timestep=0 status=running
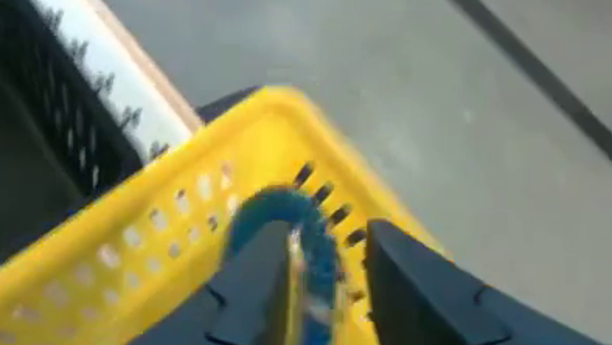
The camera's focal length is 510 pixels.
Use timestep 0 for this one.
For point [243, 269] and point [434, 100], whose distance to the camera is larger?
Point [434, 100].
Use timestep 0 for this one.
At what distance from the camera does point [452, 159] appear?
4.1 ft.
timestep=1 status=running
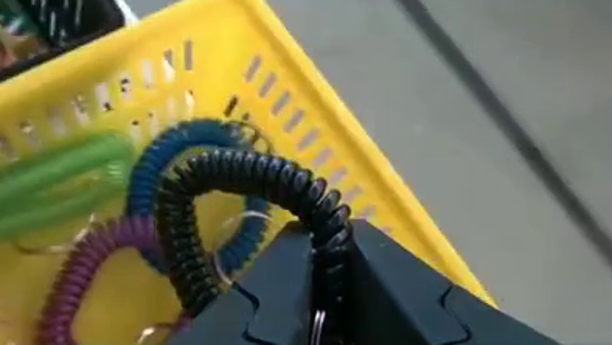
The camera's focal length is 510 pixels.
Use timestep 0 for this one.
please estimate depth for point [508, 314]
0.2 ft.
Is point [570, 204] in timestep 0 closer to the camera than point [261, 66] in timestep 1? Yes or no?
No.
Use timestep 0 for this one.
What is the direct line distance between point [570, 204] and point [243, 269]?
4.5 ft.
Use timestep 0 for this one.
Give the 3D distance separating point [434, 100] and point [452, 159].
0.5 ft.
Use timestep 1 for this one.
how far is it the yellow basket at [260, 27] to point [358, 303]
0.3 ft.
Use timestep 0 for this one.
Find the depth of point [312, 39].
4.2 ft.
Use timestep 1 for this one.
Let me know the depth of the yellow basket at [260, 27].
0.5 ft.
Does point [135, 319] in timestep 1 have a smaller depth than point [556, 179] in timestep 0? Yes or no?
Yes.
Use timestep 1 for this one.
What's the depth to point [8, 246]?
0.5 ft.
